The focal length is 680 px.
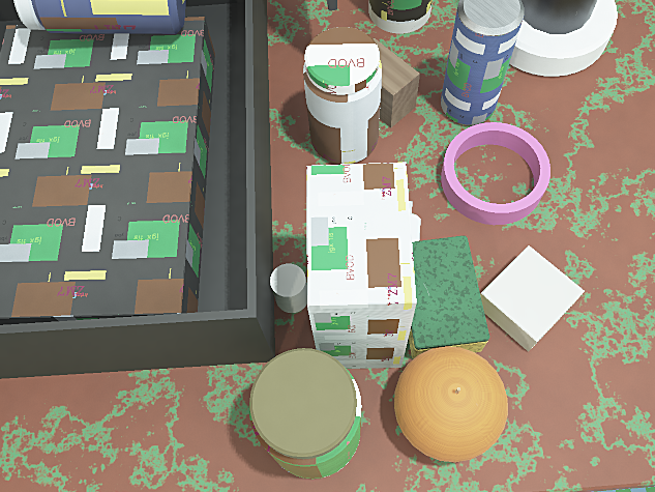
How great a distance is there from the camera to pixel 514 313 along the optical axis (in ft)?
1.805

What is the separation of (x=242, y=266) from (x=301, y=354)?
0.170 meters

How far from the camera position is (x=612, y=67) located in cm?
68.0

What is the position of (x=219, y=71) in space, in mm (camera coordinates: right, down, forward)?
(-110, -178, 695)

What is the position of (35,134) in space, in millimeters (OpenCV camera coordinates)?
(-261, -100, 606)

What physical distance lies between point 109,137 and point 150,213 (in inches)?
3.52

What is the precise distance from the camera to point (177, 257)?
552mm

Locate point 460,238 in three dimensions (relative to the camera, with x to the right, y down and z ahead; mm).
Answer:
(111, -6, 571)

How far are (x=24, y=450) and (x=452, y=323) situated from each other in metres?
0.359

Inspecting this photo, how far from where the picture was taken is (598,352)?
566 mm

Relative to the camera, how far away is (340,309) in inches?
16.84

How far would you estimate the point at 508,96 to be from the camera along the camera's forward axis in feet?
2.203

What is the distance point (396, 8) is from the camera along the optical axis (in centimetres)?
67.6

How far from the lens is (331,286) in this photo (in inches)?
16.72

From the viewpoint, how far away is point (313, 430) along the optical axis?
436 mm
